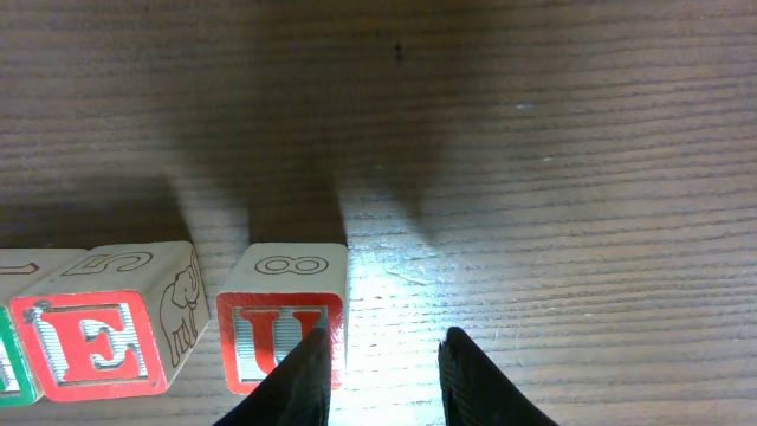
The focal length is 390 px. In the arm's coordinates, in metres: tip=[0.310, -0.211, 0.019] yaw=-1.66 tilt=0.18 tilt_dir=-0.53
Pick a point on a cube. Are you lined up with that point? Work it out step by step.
Cube: at (282, 296)
Where the gripper would land: (370, 291)
Offset right in the picture ≈ -0.022 m
Offset up in the picture ≈ 0.014 m
Picture right, in the arm's axes = (cos(yaw), sin(yaw)) = (cos(-1.66), sin(-1.66)) = (-0.089, -0.996)
Picture up, in the arm's axes = (-sin(yaw), cos(yaw)) = (0.996, -0.089)
Move = offset right × picture right + offset up × picture up = -0.022 × (-0.089, -0.996) + 0.014 × (0.996, -0.089) = (0.016, 0.021) m
Goal = tip + move = (0.310, -0.211) + (0.016, 0.021) = (0.326, -0.190) m
Length of the move = √(0.016² + 0.021²) = 0.026 m
Lined up (within 0.02 m)? 0.026 ≥ 0.02, so no
